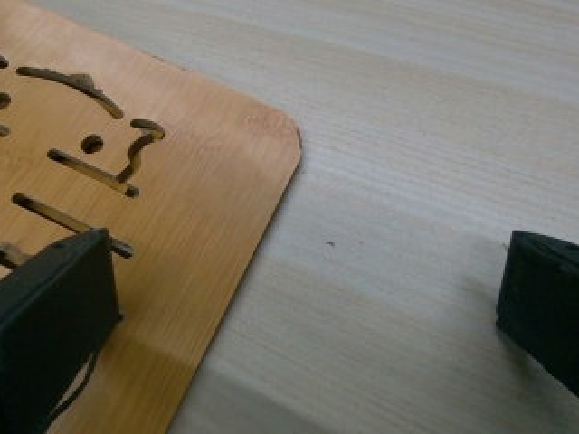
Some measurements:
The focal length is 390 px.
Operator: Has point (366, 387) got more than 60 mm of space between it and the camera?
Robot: yes
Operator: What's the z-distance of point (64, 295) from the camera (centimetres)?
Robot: around 6.3 cm
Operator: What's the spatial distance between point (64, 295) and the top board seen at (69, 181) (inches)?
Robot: around 1.6 in
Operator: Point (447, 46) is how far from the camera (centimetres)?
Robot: around 13.9 cm
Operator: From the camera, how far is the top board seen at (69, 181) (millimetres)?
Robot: around 94 mm
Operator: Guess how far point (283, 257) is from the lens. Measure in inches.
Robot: around 4.3 in
